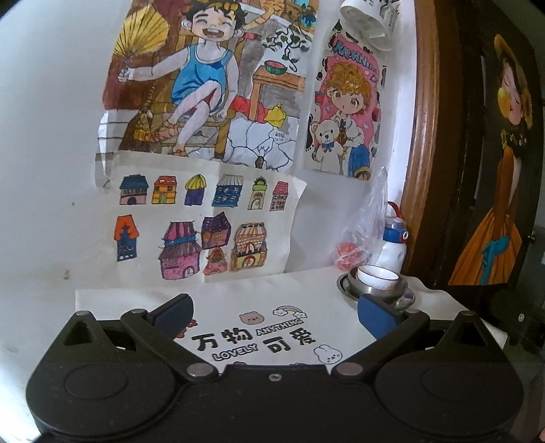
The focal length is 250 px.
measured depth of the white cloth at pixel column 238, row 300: 44.1 centimeters.
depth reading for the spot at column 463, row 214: 75.5 centimeters.
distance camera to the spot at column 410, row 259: 67.2 centimeters.
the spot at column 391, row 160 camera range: 71.4 centimeters.
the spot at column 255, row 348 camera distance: 32.4 centimeters.
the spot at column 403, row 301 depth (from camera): 44.9 centimeters.
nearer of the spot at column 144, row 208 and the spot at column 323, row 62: The spot at column 144, row 208.
